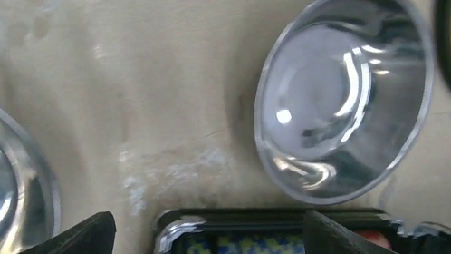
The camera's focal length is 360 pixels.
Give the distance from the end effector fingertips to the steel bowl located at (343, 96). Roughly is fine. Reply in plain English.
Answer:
Straight-line range from the fingertips to the steel bowl located at (343, 96): 18 cm.
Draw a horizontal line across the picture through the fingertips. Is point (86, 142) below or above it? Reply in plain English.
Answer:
Point (86, 142) appears above the fingertips in the picture.
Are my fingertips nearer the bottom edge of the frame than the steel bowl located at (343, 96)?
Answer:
Yes.
